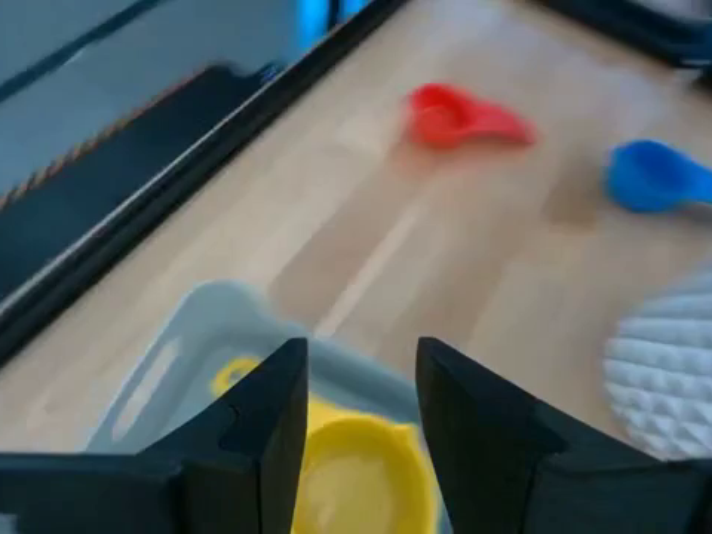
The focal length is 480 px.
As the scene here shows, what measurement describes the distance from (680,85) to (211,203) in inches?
21.11

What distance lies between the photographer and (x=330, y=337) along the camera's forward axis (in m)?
0.340

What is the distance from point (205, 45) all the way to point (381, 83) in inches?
61.49

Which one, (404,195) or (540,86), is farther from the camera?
(540,86)

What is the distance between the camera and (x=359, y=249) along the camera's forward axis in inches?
15.05

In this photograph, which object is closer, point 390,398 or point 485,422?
point 485,422

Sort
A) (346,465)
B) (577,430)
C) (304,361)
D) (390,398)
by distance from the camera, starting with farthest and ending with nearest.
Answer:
(390,398) → (346,465) → (304,361) → (577,430)

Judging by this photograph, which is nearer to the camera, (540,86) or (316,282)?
(316,282)

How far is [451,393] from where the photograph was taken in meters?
0.085

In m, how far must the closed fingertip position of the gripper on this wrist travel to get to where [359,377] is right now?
0.194

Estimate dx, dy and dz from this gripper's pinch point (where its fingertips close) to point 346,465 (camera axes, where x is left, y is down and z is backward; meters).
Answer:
(0.007, 0.094, -0.166)

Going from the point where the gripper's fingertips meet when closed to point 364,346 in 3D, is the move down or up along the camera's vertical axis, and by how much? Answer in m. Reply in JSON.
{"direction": "down", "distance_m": 0.036}

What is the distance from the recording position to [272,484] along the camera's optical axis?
0.213ft

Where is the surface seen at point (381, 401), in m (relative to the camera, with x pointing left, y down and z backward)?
(-0.016, 0.084, -0.303)

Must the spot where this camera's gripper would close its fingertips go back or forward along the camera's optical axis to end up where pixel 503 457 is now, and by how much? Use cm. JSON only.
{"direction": "back", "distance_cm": 4.2}

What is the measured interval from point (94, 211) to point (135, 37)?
1678 millimetres

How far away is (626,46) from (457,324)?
17.60 inches

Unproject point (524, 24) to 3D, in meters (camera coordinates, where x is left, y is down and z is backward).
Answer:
(-0.195, -0.284, -0.579)

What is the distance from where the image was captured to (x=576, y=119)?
20.02 inches

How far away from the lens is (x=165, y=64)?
5.509 ft

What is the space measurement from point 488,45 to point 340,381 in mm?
431

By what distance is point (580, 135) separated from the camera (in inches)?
19.55

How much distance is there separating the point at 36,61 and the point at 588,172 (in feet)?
6.062

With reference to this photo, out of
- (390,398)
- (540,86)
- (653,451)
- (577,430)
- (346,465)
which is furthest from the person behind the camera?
(540,86)

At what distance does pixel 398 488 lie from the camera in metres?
0.265

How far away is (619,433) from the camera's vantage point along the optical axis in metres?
0.345

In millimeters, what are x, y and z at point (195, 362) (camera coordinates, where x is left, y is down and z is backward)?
(100, 59, -288)
